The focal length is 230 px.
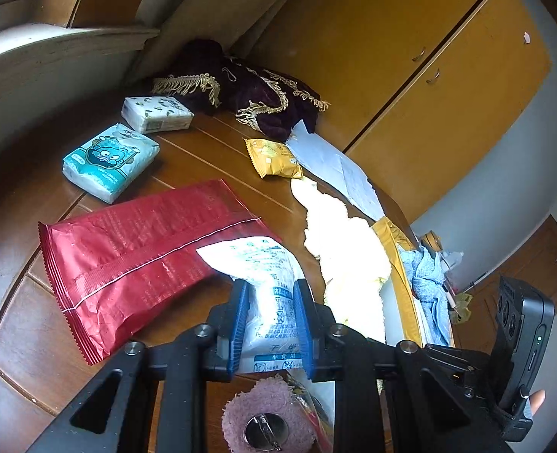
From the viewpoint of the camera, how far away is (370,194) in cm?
57.4

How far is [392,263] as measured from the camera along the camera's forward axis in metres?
0.270

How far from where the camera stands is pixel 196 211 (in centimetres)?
16.2

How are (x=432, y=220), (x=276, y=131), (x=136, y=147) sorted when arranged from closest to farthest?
(x=136, y=147)
(x=276, y=131)
(x=432, y=220)

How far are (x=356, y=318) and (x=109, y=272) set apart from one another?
0.194 metres

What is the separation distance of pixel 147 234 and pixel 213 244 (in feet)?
0.136

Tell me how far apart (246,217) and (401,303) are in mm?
196

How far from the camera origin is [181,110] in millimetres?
229

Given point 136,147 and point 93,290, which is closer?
point 93,290

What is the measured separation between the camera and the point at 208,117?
0.309 metres

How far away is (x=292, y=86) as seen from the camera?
47.5 centimetres

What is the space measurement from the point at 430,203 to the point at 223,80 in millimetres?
823

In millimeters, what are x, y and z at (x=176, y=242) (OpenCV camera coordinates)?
(-62, 10, 134)

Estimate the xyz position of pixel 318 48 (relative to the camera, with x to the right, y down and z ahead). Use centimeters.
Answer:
(10.8, -46.1, 47.4)

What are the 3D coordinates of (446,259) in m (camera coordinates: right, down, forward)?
(1.330, 0.260, 1.502)

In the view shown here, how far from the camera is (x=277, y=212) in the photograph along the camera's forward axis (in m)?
0.260

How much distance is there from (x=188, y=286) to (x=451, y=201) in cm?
183.3

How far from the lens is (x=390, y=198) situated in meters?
0.741

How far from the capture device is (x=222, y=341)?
0.238ft

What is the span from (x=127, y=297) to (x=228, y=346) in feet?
0.206

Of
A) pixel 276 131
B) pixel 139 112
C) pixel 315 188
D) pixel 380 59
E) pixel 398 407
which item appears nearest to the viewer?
pixel 398 407

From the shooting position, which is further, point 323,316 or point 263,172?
point 263,172

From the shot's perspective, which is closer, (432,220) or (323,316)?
(323,316)
